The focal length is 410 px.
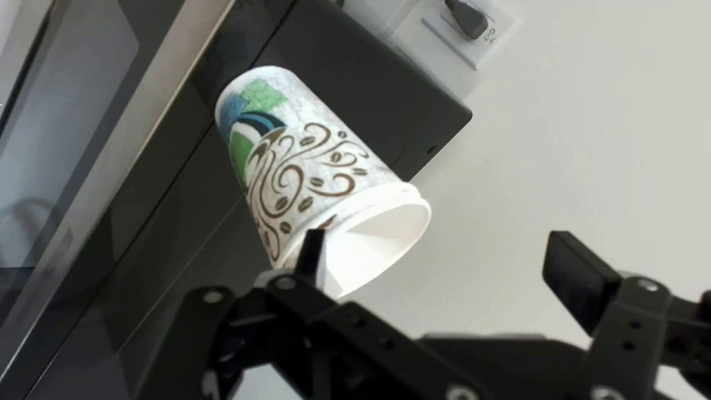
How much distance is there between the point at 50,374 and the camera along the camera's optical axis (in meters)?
0.380

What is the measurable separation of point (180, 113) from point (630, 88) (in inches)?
17.39

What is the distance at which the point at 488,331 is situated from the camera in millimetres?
479

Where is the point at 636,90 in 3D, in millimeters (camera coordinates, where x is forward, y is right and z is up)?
(429, 292, 117)

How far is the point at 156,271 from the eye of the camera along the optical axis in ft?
1.123

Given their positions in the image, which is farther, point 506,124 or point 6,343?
point 506,124

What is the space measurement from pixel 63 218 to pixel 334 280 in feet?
0.745

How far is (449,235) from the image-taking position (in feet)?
1.676

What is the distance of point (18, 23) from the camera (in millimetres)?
396

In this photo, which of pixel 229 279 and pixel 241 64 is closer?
pixel 241 64

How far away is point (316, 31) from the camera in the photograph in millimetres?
248

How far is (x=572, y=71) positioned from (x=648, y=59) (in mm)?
70

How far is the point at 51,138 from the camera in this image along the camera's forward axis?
33.5 cm

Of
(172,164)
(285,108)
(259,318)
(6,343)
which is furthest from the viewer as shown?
(6,343)

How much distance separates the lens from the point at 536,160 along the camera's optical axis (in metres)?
0.469

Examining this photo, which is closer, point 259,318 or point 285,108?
point 259,318

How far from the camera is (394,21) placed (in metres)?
0.585

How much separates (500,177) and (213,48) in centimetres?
37.1

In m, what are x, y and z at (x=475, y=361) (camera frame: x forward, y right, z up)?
(0.088, 0.025, -0.034)

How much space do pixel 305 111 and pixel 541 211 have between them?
350mm

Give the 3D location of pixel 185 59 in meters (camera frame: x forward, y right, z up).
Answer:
(0.223, -0.095, 0.078)

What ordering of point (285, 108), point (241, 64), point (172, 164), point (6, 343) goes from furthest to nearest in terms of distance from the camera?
point (6, 343)
point (172, 164)
point (241, 64)
point (285, 108)

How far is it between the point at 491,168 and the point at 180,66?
375 millimetres
